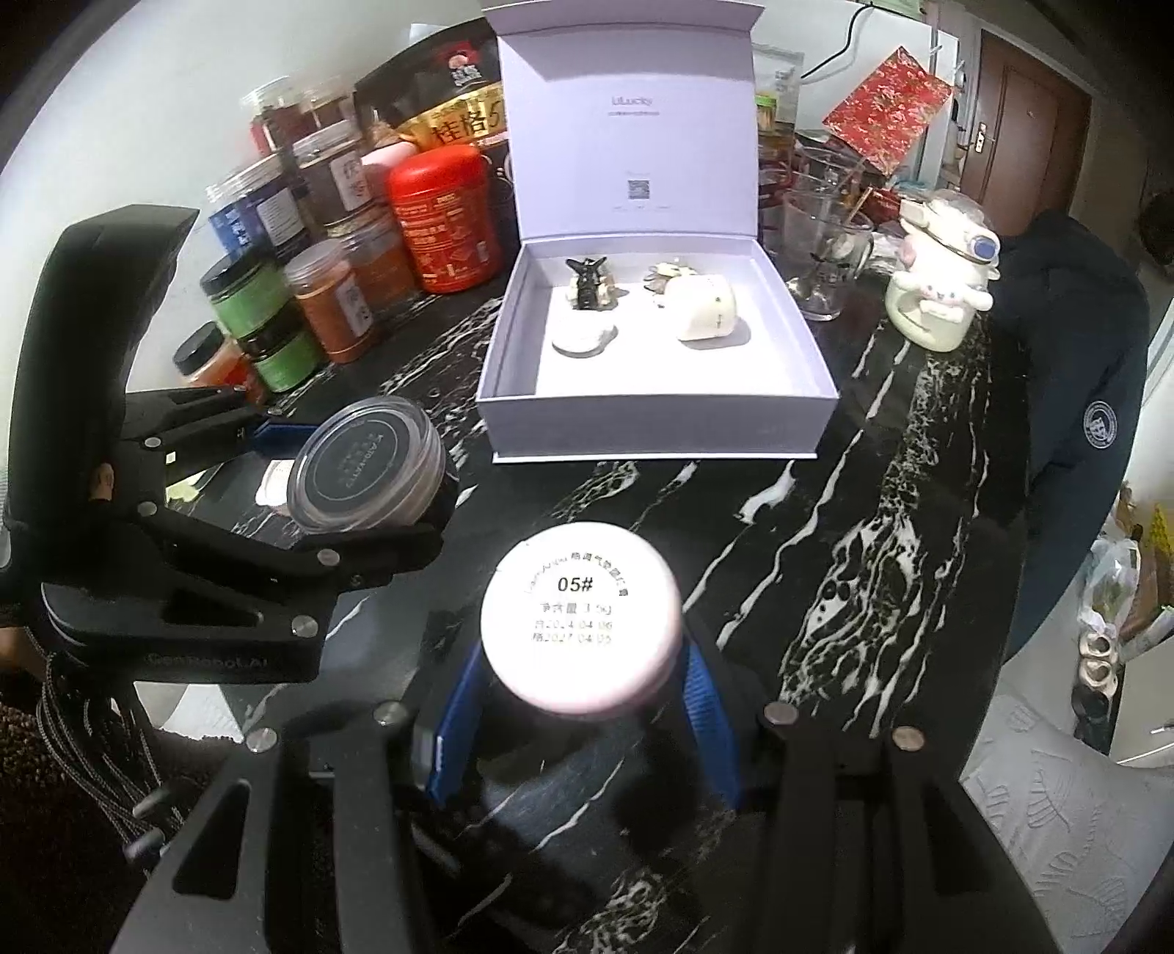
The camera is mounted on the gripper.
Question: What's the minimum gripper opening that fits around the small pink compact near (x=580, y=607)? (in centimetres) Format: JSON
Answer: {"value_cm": 4.7}

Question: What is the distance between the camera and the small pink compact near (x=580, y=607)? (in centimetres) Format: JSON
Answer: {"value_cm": 10.1}

